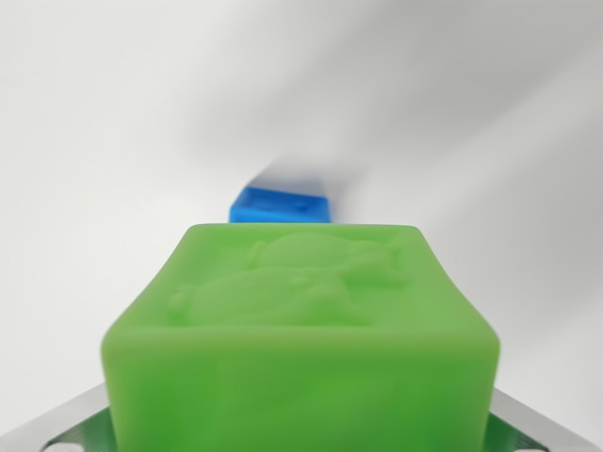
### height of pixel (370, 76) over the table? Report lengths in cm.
0.0 cm

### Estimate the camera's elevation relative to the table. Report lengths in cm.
29.0 cm

